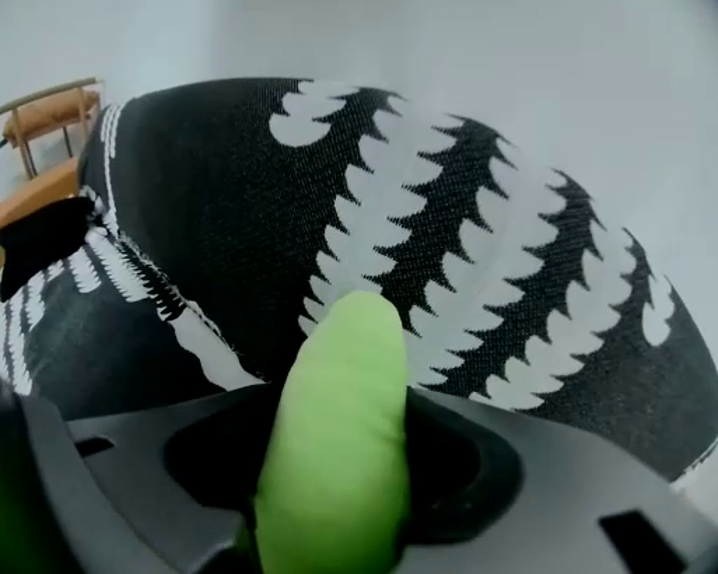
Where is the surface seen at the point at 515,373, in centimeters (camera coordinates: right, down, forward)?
(9.8, 5.3, 11.2)

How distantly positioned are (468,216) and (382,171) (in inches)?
1.99

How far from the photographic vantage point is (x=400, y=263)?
0.386ft

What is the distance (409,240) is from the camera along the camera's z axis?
0.372 ft

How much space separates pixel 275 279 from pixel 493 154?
165mm

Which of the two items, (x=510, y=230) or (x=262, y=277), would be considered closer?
(x=510, y=230)

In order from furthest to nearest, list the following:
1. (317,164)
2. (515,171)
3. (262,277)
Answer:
(262,277) → (317,164) → (515,171)

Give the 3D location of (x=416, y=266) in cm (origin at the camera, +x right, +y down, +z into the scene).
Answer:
(3.2, -1.1, 11.5)

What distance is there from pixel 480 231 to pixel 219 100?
0.231 m

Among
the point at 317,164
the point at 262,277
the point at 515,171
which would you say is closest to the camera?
the point at 515,171

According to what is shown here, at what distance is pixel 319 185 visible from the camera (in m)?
0.121

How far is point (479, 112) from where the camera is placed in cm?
10.4

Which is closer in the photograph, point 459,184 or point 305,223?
point 459,184

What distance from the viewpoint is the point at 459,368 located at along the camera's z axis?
0.123 metres

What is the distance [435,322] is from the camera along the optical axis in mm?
120

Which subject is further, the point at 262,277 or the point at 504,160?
the point at 262,277

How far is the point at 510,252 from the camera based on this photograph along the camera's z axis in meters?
0.097

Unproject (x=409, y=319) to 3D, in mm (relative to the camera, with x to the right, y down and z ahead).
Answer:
(30, 20, 125)

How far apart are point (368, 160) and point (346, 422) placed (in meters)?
0.128

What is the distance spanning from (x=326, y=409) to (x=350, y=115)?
152 mm

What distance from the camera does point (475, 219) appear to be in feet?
0.326

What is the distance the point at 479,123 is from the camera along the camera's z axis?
0.096 m

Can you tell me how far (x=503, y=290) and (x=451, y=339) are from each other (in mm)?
40
